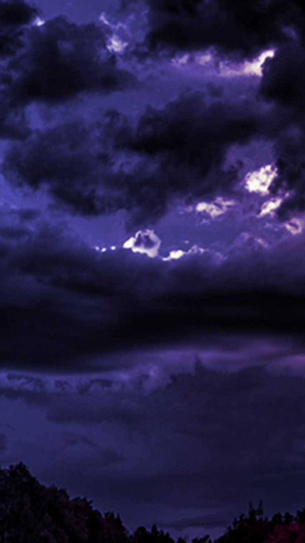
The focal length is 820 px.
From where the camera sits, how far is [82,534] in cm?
6399

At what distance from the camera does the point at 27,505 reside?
155ft

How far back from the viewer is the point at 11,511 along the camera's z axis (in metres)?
44.3

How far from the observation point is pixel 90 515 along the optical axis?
249ft
